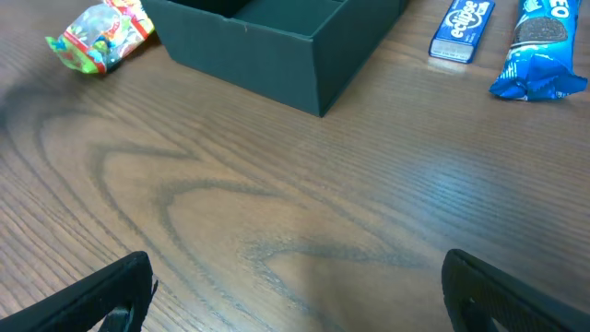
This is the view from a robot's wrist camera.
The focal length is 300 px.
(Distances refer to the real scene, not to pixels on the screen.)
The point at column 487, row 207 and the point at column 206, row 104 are 10 in apart.
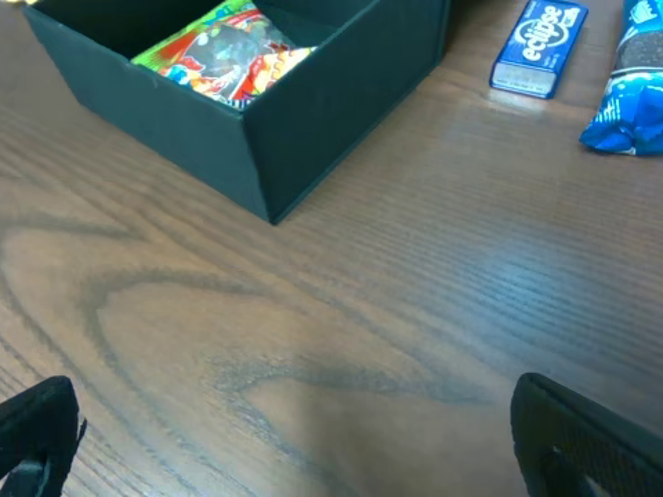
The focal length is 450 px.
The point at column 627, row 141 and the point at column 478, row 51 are 5 in apart.
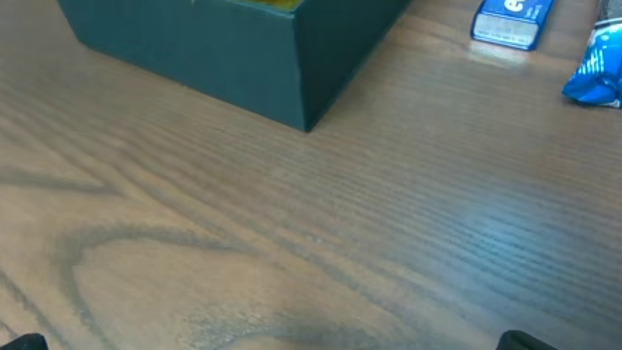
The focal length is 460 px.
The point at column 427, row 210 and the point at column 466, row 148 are 2 in apart.
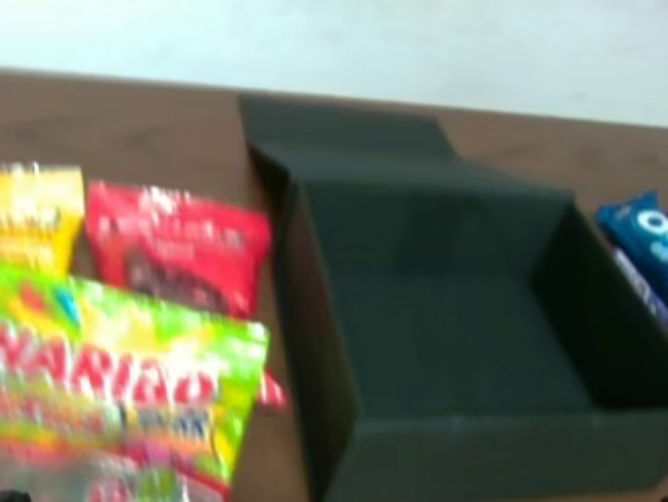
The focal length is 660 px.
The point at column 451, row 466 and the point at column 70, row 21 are 20 in apart.
